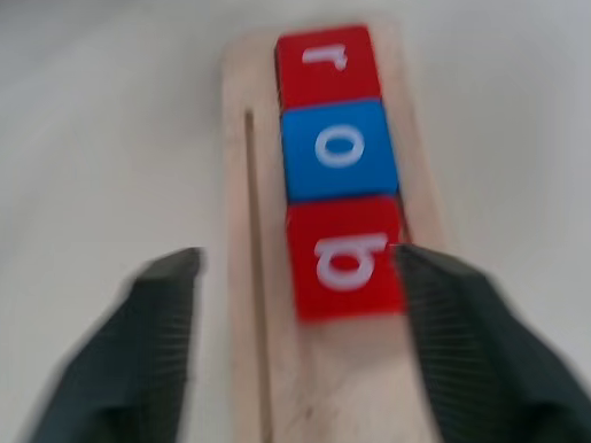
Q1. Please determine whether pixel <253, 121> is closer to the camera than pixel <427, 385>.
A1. No.

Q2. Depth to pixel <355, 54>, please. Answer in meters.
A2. 0.14

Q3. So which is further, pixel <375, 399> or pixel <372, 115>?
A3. pixel <372, 115>

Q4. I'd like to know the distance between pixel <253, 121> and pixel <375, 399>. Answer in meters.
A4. 0.09

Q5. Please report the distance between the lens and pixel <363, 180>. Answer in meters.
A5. 0.12

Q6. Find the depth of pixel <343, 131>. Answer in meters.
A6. 0.13

